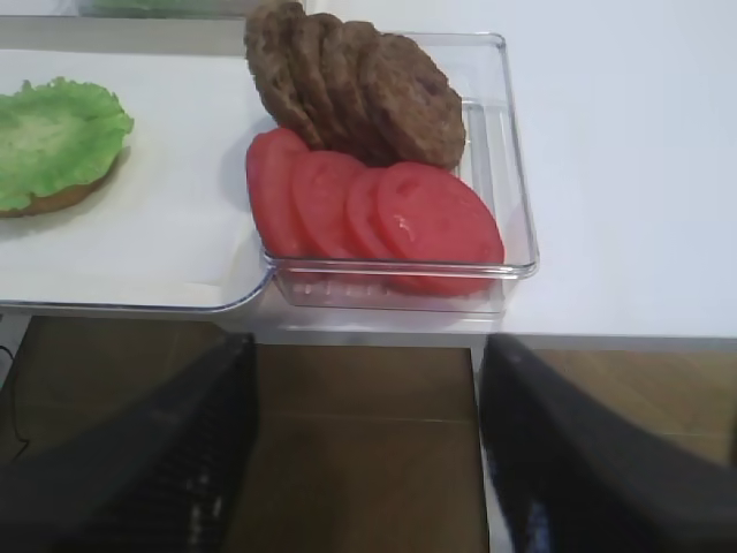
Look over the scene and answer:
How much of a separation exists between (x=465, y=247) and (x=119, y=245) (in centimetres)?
20.0

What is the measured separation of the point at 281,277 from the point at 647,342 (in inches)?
7.71

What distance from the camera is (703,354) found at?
1.011 feet

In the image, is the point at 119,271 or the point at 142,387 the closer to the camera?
the point at 119,271

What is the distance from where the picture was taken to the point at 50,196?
1.072ft

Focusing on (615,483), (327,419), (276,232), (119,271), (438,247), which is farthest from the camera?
(327,419)

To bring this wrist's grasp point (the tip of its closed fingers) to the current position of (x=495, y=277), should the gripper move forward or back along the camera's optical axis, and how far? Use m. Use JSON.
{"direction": "forward", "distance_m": 0.144}

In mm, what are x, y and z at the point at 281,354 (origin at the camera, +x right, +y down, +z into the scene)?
(-193, 204, 1204)

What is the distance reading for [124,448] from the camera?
7.2 centimetres

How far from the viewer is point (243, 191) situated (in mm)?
356

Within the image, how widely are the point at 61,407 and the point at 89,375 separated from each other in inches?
3.06

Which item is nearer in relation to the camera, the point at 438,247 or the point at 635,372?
the point at 438,247

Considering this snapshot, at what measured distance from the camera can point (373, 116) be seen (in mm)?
314

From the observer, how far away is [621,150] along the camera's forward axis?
0.378 metres

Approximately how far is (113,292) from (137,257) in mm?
26

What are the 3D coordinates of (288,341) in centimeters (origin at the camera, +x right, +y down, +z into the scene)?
(-4.6, 4.5, 30.9)

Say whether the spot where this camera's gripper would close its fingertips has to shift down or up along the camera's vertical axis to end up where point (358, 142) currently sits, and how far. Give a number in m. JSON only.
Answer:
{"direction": "up", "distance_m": 0.093}

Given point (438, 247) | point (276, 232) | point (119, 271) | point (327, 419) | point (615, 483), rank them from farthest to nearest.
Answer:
point (327, 419) > point (119, 271) > point (438, 247) > point (276, 232) > point (615, 483)

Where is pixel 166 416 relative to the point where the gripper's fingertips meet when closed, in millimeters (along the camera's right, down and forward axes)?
(-29, -2, -40)

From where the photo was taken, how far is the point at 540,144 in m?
0.381

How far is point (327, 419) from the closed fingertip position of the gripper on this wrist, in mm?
1041

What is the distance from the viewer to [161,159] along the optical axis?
37.2 centimetres

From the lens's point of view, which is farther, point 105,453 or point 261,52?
point 261,52

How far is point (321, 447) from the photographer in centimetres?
108.8

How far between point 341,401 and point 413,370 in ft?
0.538

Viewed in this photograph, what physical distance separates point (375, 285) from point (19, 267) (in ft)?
0.673

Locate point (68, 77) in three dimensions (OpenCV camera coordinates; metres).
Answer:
(-0.226, -0.135, 0.423)
